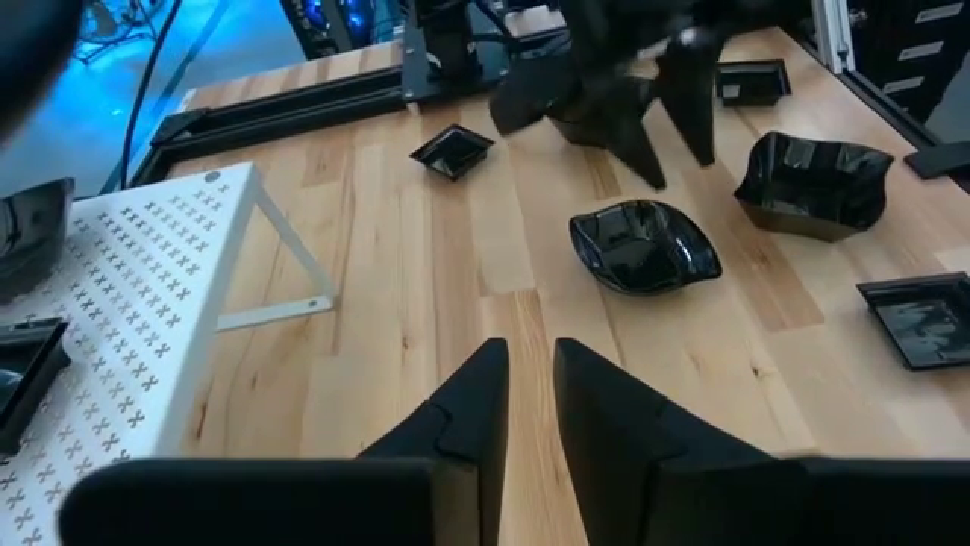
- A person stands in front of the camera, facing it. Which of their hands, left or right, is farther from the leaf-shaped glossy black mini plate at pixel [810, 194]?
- Right
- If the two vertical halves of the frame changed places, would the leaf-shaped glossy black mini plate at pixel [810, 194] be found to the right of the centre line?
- No
